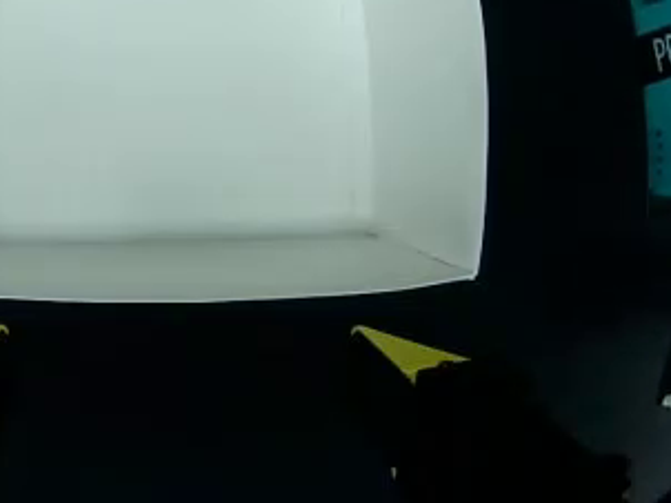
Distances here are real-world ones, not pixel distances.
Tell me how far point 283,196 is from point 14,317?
0.765ft

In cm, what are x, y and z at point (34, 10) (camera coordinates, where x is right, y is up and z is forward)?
(-21.6, 17.7, 26.0)

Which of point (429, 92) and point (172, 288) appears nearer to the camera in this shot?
point (172, 288)

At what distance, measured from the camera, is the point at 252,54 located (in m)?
0.323

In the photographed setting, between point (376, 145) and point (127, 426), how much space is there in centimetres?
30.4

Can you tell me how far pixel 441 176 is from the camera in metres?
0.281

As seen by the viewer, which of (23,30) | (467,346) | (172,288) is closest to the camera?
(172,288)

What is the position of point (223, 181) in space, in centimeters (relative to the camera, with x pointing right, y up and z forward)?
(-8.2, 5.1, 33.5)

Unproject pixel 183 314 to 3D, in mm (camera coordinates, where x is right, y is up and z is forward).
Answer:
(-114, -51, 347)

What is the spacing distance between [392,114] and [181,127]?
0.510 ft

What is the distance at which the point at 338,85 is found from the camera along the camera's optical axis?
1.147 ft

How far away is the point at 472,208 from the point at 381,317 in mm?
172

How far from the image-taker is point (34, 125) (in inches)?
11.02

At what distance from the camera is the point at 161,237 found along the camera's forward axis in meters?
0.328

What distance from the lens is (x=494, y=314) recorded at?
445mm

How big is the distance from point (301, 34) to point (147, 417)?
1.090 feet

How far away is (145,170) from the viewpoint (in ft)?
1.032

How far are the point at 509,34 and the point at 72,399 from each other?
508mm

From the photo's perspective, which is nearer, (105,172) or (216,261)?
(216,261)

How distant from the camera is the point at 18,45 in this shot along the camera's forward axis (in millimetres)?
262

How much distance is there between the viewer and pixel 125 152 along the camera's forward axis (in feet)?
1.007

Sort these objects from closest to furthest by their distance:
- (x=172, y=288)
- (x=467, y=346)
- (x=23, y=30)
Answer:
(x=172, y=288) < (x=23, y=30) < (x=467, y=346)

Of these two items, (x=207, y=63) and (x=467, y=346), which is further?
(x=467, y=346)
